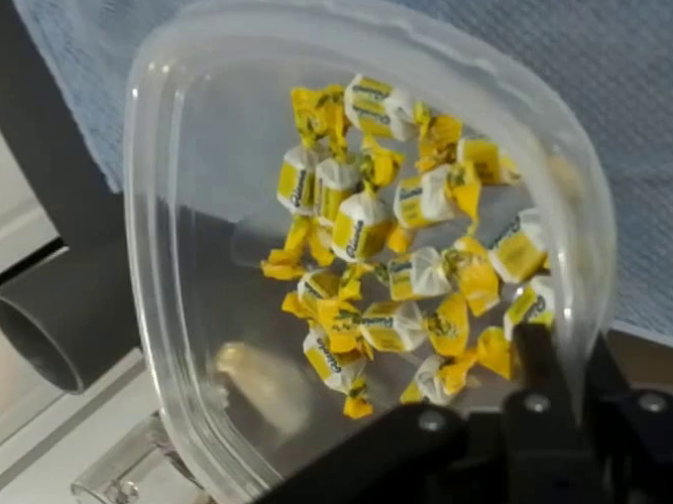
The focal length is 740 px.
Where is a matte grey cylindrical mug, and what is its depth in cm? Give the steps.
Location: (65, 306)
Opposite edges: (46, 260), (110, 366)
Span in the image = √((110 − 46)² + (366 − 260)²) = 124 px
Real span ≈ 8.5 cm
Distance from the camera = focal length × real span / span in the image = 740 × 8.5 / 124 = 50.7 cm
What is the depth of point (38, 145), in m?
0.56
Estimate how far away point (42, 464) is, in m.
2.09
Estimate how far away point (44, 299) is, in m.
0.48
